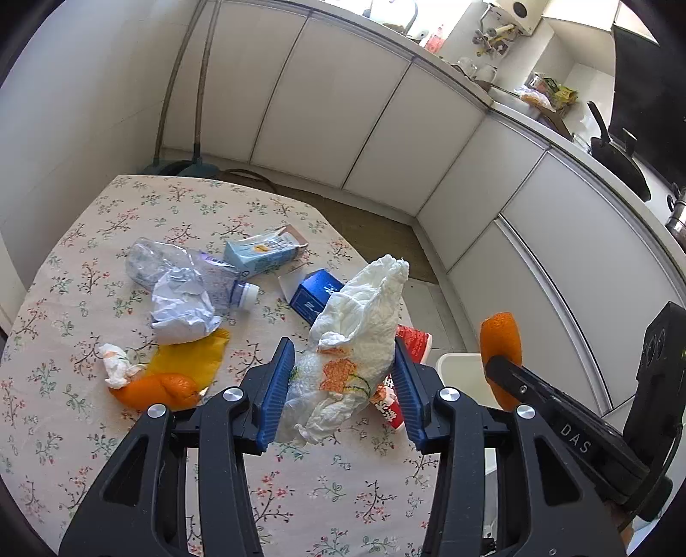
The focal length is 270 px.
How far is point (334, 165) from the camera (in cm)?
99.1
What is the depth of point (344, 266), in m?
0.472
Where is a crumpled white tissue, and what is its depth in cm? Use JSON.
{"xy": [360, 325], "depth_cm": 10.5}
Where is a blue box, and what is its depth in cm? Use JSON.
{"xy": [315, 291], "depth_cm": 33.6}
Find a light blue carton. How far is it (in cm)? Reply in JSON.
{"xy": [261, 253], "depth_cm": 34.0}
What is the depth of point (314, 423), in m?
0.095
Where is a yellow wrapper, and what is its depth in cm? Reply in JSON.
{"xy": [193, 357], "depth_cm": 23.8}
